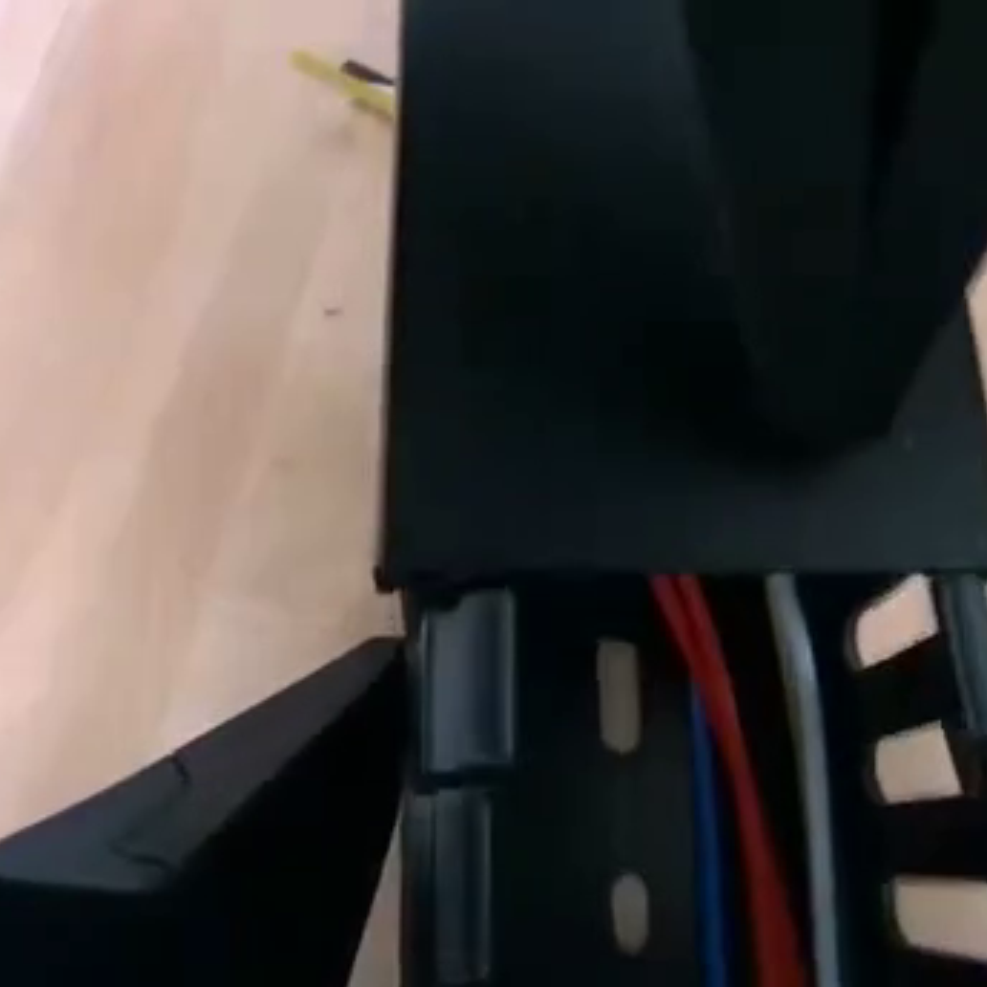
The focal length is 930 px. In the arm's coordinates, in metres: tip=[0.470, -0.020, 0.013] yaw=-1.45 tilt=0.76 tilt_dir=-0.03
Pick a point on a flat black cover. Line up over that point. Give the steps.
Flat black cover: at (655, 489)
Going straight down, the gripper lands at: (690, 689)
Error right in the image: about -0.010 m
Error up in the image: about 0.011 m
Image right, in the arm's axes = (cos(yaw), sin(yaw)) = (cos(-1.45), sin(-1.45)) = (0.121, -0.993)
Image up, in the arm's axes = (-sin(yaw), cos(yaw)) = (0.993, 0.121)
Move = error right * image right + error up * image up = -0.010 * (0.121, -0.993) + 0.011 * (0.993, 0.121) = (0.010, 0.011) m
Goal = tip + move = (0.470, -0.020) + (0.010, 0.011) = (0.480, -0.009) m
Length of the move = sqrt(0.010^2 + 0.011^2) = 0.015 m
Lined up to begin with (within 0.02 m)? 0.015 < 0.02, so yes
